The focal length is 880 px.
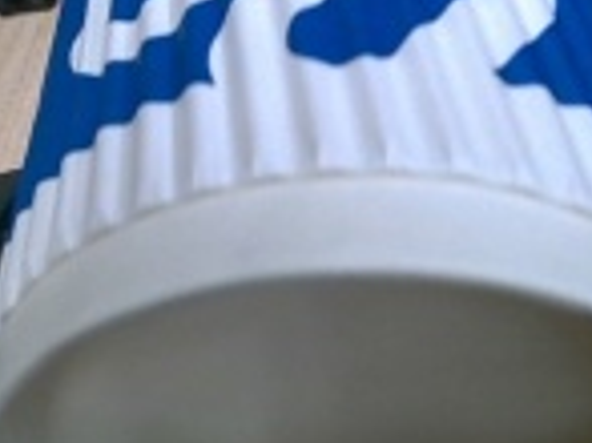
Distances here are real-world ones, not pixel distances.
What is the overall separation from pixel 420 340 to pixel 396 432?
1.1 centimetres

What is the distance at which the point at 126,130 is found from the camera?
0.06 m

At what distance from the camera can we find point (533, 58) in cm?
6.2

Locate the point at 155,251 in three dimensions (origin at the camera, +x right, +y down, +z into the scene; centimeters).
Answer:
(-0.9, 0.2, 5.6)

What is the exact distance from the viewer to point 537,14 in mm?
65

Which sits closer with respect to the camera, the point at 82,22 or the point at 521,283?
the point at 521,283

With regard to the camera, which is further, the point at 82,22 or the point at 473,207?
the point at 82,22

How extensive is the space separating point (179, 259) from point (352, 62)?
1.8 centimetres

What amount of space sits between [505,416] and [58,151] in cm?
3.9

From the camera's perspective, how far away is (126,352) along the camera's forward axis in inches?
2.42

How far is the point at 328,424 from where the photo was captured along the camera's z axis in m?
0.07

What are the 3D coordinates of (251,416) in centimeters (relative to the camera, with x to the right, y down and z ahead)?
(-0.3, 1.5, 6.7)

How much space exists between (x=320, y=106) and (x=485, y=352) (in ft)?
0.07

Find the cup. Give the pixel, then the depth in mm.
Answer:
[336, 98], 58 mm

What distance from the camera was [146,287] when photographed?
5.5 cm

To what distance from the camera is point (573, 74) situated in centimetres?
6.3

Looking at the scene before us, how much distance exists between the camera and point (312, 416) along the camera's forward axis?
0.219 ft
